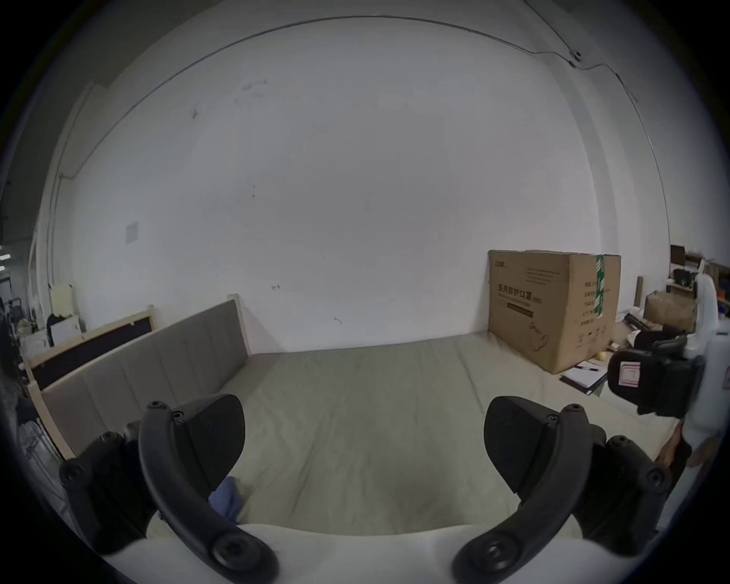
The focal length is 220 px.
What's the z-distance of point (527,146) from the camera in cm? 100.9
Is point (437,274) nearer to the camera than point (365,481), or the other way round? point (365,481)
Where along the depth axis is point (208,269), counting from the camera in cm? 112.9
